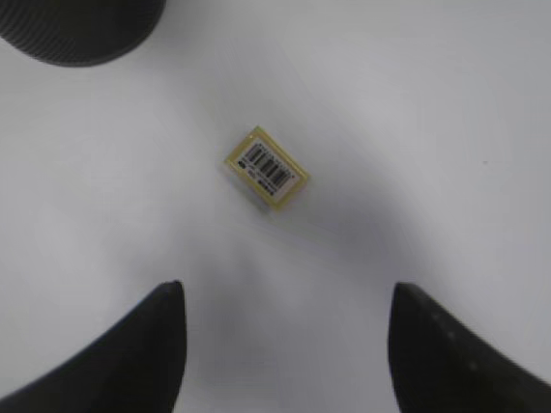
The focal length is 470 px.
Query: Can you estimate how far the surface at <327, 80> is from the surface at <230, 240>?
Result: approximately 8.7 centimetres
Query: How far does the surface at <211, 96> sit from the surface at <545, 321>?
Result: approximately 19.2 centimetres
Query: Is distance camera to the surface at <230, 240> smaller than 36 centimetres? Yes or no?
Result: yes
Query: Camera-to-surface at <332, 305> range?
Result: approximately 21.9 centimetres
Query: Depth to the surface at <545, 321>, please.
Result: approximately 23.3 centimetres
